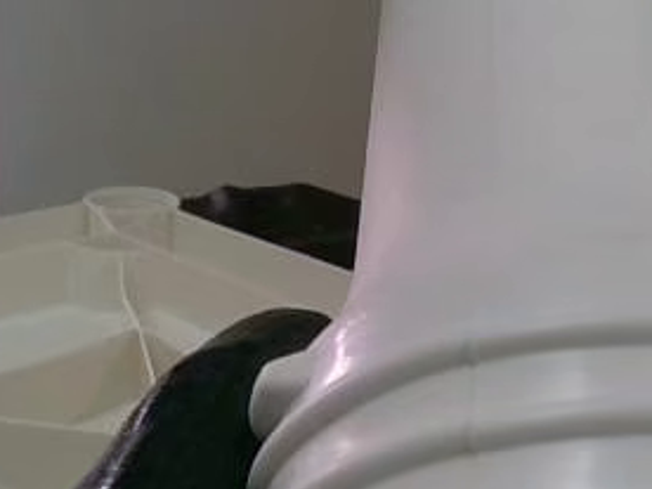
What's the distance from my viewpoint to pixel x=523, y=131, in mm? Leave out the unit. 73
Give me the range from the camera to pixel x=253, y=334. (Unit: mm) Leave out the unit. 80
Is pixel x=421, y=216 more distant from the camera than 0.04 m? yes
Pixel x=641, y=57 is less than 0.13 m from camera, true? yes
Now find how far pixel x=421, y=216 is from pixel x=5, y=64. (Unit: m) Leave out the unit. 0.81
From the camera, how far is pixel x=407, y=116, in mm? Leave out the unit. 81
